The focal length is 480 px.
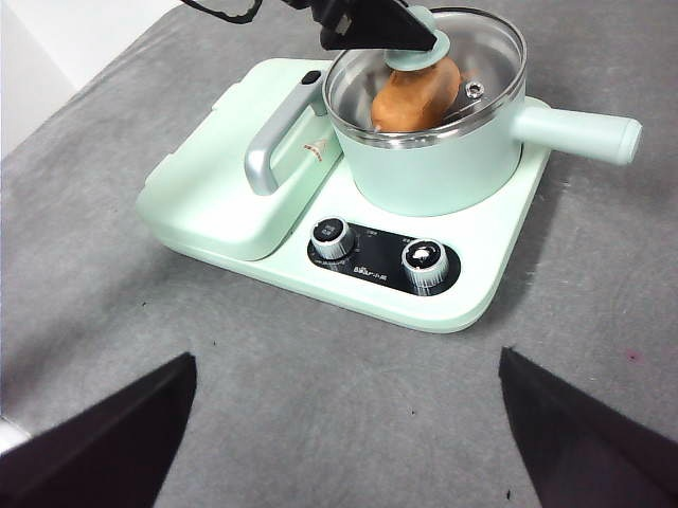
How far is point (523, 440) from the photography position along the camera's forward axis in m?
0.108

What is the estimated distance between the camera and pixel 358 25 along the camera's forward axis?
34.1 centimetres

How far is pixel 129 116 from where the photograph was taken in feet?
2.482

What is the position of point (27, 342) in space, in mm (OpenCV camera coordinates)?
(-342, 96, 512)

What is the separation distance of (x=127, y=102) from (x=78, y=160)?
13.8 cm

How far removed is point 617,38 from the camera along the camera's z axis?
564mm

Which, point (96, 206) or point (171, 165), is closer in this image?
point (171, 165)

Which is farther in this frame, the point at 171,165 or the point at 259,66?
the point at 259,66

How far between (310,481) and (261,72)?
0.437 metres

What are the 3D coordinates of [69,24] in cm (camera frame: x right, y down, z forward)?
(-72.0, -59.1, 123.8)

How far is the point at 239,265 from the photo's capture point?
0.440 metres

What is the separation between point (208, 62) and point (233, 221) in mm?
496

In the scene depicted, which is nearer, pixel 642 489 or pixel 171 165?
pixel 642 489

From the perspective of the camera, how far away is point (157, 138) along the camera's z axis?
0.697m

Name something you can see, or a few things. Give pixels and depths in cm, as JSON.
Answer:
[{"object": "matt orange-brown potato", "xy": [413, 97], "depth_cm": 37.2}]

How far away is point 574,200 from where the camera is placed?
440 mm

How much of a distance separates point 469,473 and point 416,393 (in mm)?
67

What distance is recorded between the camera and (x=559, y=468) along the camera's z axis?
94 mm
